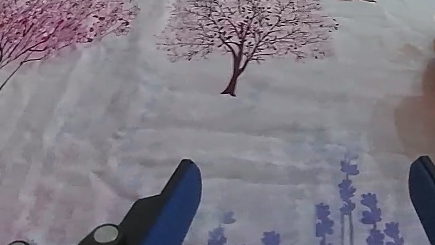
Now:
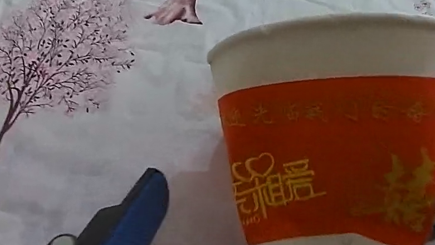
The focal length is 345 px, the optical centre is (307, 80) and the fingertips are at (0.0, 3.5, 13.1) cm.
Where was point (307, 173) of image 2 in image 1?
out of view
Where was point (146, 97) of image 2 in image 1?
[359, 49]
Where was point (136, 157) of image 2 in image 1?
[369, 88]
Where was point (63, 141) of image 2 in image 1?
[302, 79]
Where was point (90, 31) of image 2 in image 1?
[286, 2]
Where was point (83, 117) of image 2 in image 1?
[314, 62]
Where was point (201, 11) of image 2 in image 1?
out of view
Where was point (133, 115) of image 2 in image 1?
[355, 60]
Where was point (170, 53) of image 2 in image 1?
[363, 20]
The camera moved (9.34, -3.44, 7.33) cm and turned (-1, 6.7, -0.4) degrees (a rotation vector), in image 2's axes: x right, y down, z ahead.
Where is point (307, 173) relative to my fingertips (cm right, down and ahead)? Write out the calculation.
Same point in image 1: out of view, so can't triangulate
Depth by eye ≈ 10.1 cm
Right of the camera = (x - centre x) · depth / focal length = (307 - 307) · 10.1 / 345 = 0.0 cm
Down from the camera = (y - centre y) · depth / focal length = (173 - 80) · 10.1 / 345 = 2.7 cm
From the fingertips = (right, down, depth) - fingertips = (0.0, 2.7, 10.1) - (0.0, 3.5, 13.1) = (0.0, -0.8, -3.0) cm
Would the fingertips close on that exact spot? maybe
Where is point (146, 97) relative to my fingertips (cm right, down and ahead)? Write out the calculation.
Same point in image 1: (359, 49)
Lens distortion: too large to triangulate
Depth by eye ≈ 16.6 cm
Right of the camera ≈ -8.4 cm
Down from the camera ≈ 0.9 cm
From the fingertips = (right, down, depth) - fingertips = (-8.4, 0.9, 16.6) - (0.0, 3.5, 13.1) = (-8.4, -2.6, 3.5) cm
Would the fingertips close on that exact spot? no
